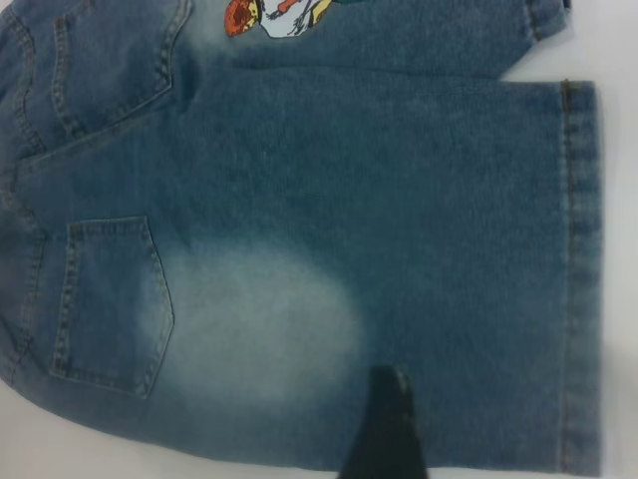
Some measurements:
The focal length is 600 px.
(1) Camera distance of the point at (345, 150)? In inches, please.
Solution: 14.4 in
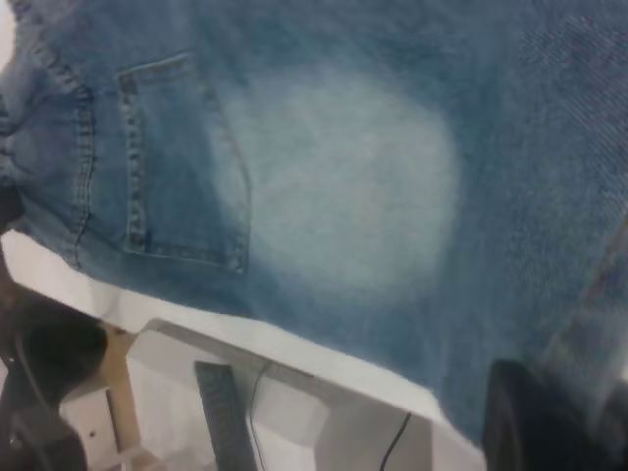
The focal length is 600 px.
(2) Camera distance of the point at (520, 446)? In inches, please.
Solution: 3.6 in
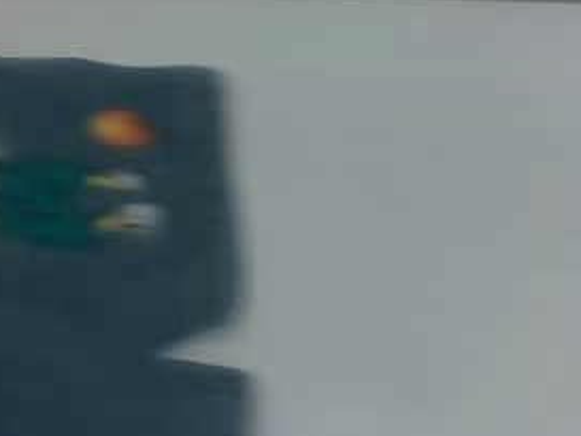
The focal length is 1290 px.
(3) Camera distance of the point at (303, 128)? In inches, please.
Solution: 26.0 in
